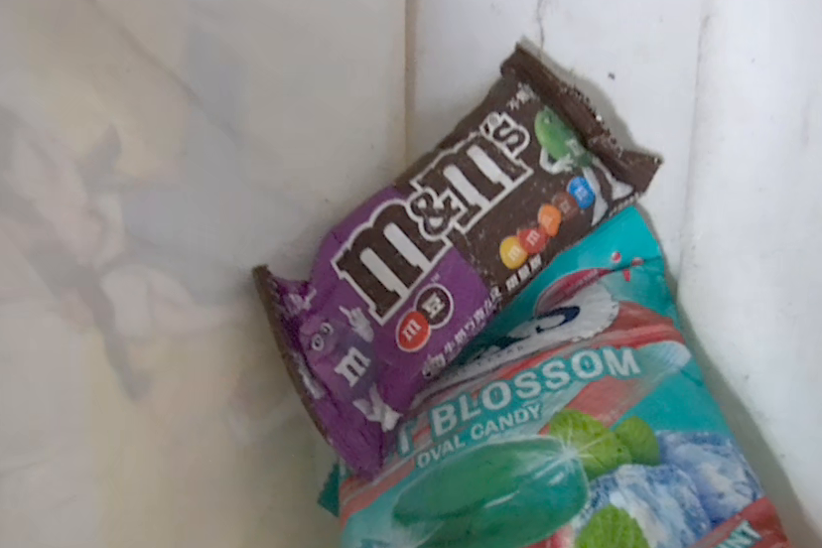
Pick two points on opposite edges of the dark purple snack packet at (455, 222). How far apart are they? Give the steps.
Real size ≈ 12.2 cm
Edge pixels: (298, 389), (579, 92)
Apparent size = sqrt((579 - 298)^2 + (389 - 92)^2) = 409 px
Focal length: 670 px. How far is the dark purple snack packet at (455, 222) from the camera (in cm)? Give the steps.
Depth = focal length * real size / apparent size = 670 * 12.2 / 409 = 20.0 cm
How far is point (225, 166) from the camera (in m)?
0.17
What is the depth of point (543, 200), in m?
0.20
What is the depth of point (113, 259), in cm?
14.0
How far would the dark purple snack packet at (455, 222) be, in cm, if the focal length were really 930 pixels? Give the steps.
Depth = focal length * real size / apparent size = 930 * 12.2 / 409 = 27.7 cm
